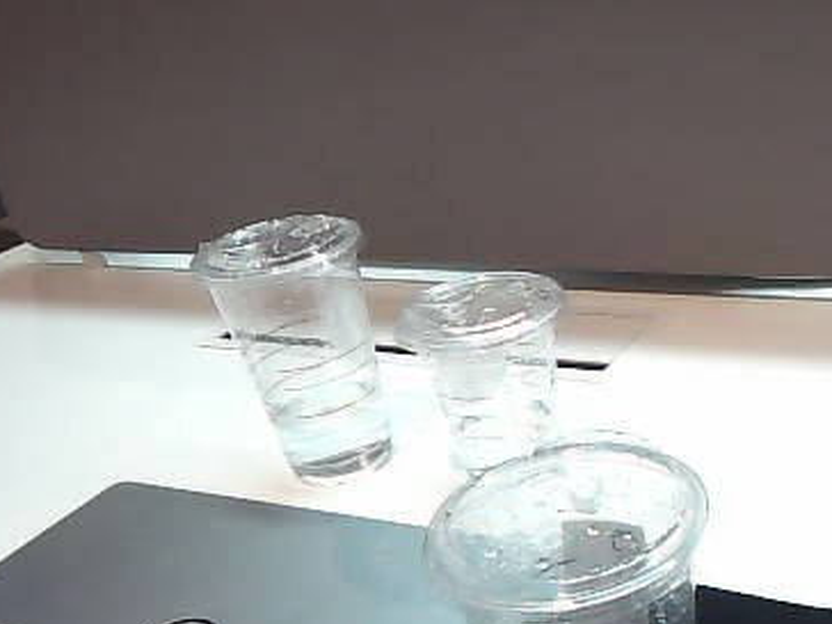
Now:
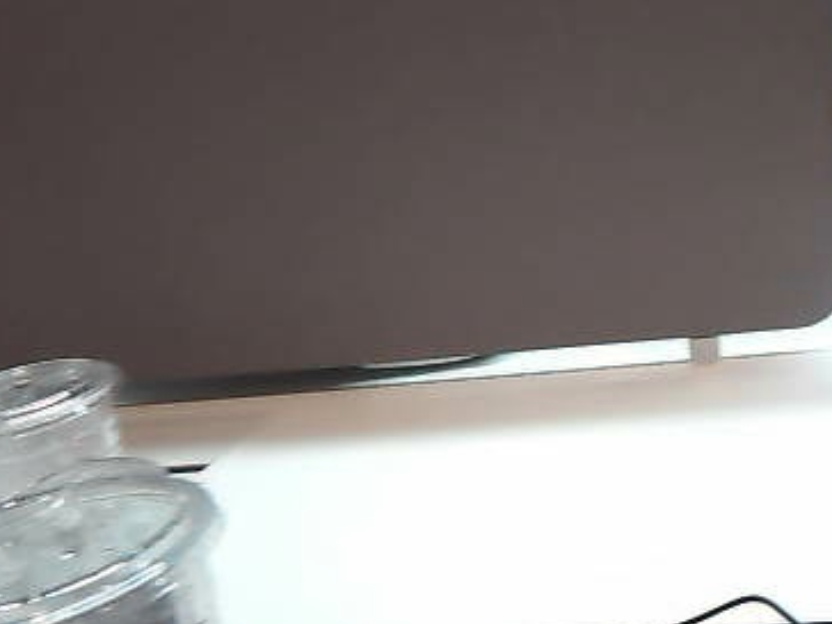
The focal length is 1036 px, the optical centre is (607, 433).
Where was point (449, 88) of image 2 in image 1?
out of view
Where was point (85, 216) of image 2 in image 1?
[514, 110]
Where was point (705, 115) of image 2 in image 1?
out of view
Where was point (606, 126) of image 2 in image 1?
out of view
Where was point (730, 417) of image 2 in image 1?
out of view
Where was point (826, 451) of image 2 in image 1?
out of view
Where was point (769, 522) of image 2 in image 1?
out of view
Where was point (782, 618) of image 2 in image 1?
out of view
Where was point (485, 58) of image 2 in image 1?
out of view
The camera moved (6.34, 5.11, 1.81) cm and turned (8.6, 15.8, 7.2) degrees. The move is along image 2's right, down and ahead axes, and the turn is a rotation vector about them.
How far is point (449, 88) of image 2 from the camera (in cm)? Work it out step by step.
In image 1: out of view, so can't triangulate
Depth by eye ≈ 66.7 cm
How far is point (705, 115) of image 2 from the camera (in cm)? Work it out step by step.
In image 1: out of view, so can't triangulate
Depth by eye ≈ 65.4 cm
